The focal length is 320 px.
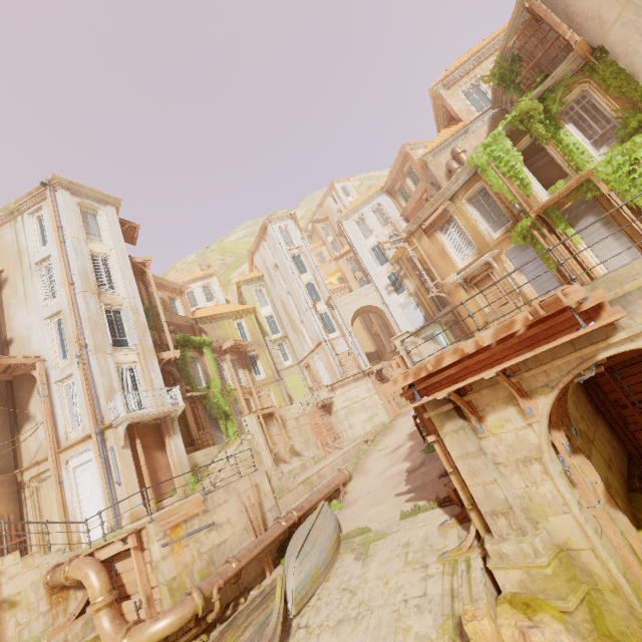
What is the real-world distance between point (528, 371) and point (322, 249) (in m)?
57.0

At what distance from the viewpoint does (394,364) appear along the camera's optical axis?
9000 millimetres

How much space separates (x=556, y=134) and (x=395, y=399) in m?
23.7

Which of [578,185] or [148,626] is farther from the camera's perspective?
[578,185]

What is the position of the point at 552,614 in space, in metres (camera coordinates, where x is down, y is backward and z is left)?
(5.43, -5.94, -4.28)

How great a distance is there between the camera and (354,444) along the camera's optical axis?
2277 cm

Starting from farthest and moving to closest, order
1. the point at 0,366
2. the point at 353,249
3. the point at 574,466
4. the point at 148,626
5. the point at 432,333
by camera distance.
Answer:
the point at 353,249, the point at 432,333, the point at 0,366, the point at 148,626, the point at 574,466

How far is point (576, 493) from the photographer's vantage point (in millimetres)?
7012

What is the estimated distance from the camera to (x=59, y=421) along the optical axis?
1627 centimetres

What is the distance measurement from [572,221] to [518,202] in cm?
248

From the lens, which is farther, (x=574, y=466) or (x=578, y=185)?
(x=578, y=185)

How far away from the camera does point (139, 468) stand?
1561cm

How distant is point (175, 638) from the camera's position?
27.2 ft

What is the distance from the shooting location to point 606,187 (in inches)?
532

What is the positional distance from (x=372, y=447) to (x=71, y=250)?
2287 cm

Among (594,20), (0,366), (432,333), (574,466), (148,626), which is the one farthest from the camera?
(432,333)

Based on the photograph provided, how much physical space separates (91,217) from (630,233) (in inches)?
1167

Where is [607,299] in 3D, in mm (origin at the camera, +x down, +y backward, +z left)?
(-388, -5770, -5148)

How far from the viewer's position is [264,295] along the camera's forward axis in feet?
132

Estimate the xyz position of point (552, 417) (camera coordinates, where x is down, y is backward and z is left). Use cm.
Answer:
(221, -731, -527)

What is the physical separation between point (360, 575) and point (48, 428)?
16.0 metres

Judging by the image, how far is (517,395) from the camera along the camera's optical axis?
6.72 metres

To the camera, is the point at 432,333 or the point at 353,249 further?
the point at 353,249
